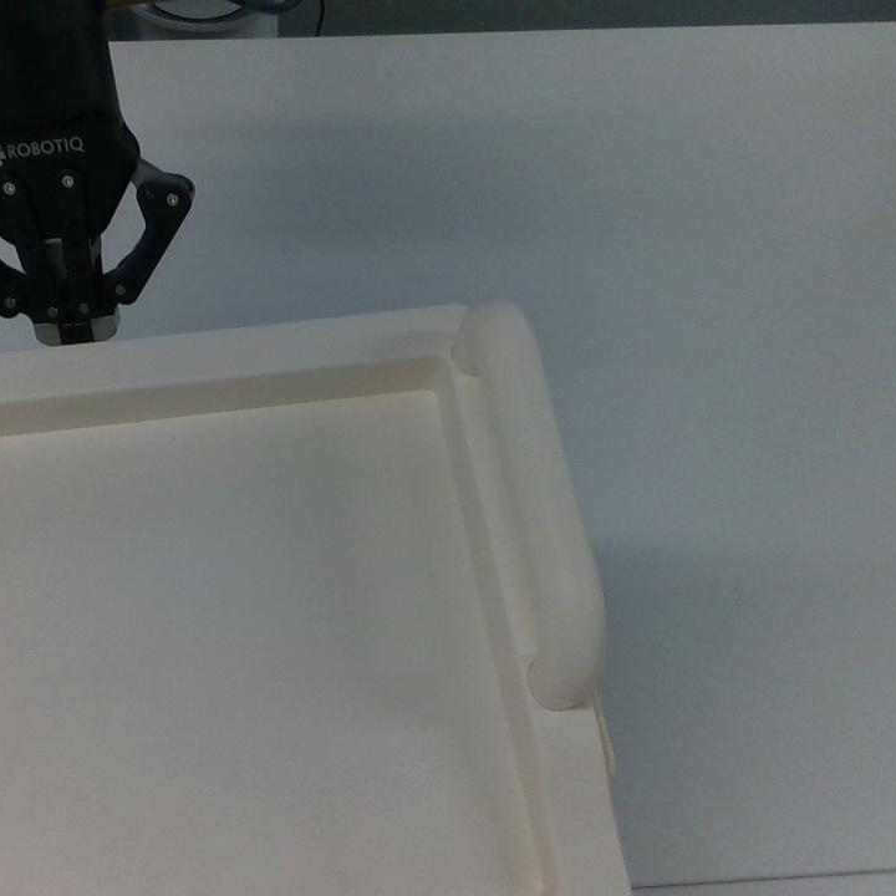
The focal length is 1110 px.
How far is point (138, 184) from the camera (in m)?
0.48
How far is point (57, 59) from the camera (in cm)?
43.6
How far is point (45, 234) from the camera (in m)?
0.48
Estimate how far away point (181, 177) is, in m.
0.49
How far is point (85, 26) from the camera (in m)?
0.44
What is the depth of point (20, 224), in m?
0.48
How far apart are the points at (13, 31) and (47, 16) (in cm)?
1.5
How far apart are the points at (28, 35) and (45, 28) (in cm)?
0.7
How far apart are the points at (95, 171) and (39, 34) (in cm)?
6.2
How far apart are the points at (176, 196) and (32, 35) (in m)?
0.09
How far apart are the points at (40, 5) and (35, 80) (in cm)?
2.7
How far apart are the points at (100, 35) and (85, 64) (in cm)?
1.7
